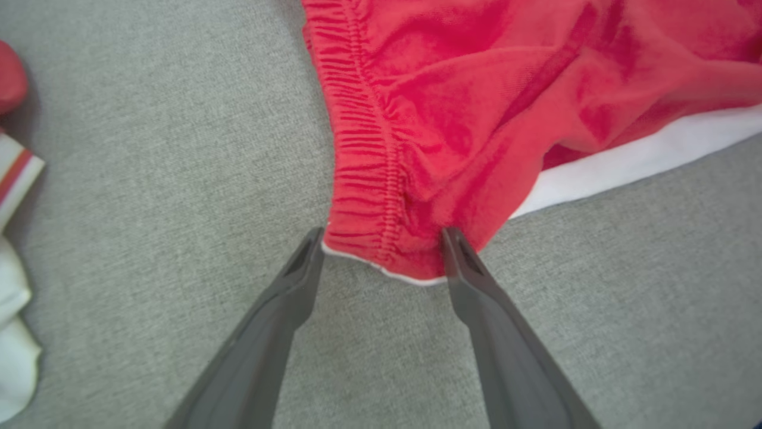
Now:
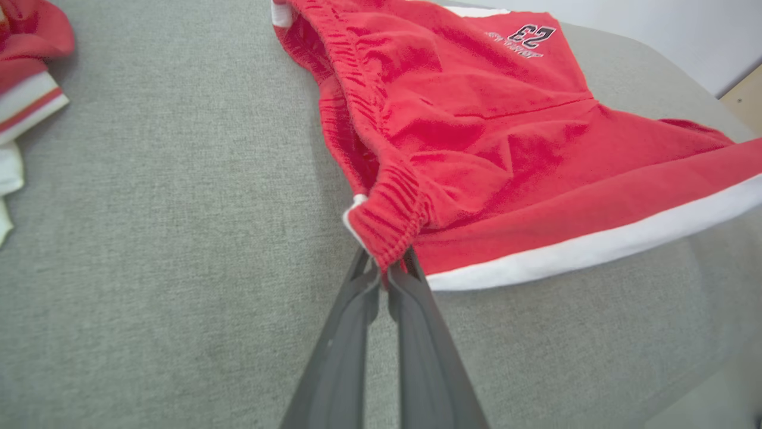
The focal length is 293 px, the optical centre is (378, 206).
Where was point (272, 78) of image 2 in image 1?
[275, 51]
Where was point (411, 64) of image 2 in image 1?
out of view
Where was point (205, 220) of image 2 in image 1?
[253, 287]
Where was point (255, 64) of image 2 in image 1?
[247, 35]
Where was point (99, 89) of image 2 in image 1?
[73, 134]
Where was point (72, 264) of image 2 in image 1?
[120, 379]
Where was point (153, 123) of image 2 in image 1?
[148, 165]
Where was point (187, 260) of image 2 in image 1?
hidden
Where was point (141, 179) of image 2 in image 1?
[159, 249]
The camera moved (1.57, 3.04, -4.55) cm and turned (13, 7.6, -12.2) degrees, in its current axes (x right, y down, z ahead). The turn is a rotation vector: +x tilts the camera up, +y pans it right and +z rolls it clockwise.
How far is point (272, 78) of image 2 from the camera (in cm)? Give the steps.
Same point in image 1: (275, 51)
Lens distortion: small
Without the rotation = (275, 51) rotated by (-13, -7.6, 12.2) degrees = (269, 102)
Disparity in y = 102 - 78 = 24 px
Pixels from centre = 102 - 206 = -104 px
Depth = (focal length * move down - pixels from centre * move ahead) / disparity = (293 * 3.04 - (-104) * (-4.55)) / 24 = (890.72 - 473.2) / 24 = 417.52 / 24 = 17.4 cm
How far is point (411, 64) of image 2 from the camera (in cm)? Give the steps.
Same point in image 1: out of view, so can't triangulate
Depth by eye ≈ 18.9 cm
